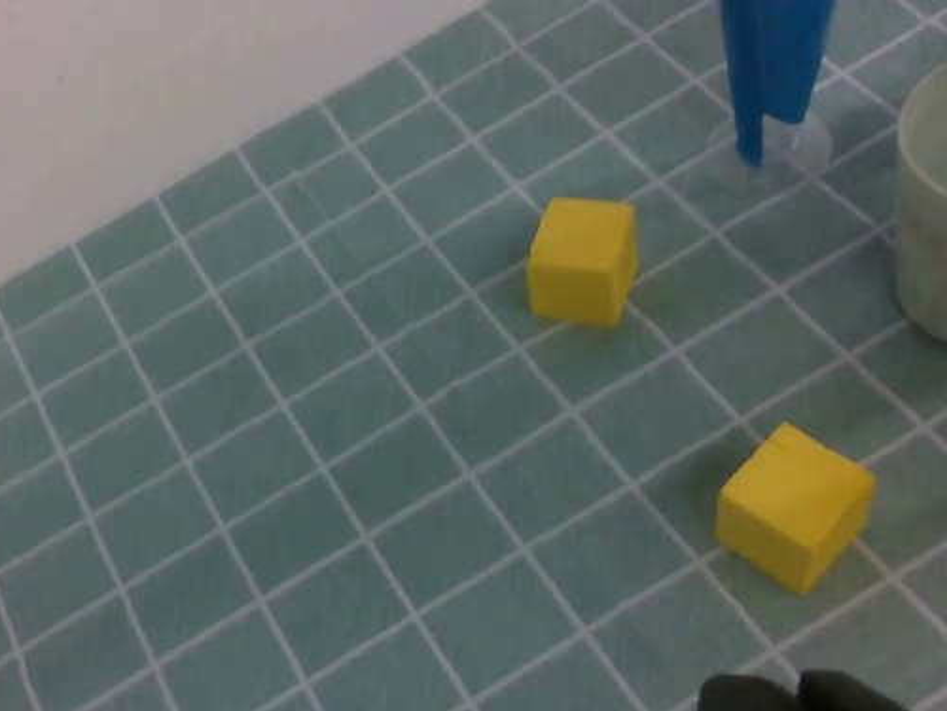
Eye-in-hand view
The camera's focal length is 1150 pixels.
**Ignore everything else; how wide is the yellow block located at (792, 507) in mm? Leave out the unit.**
46

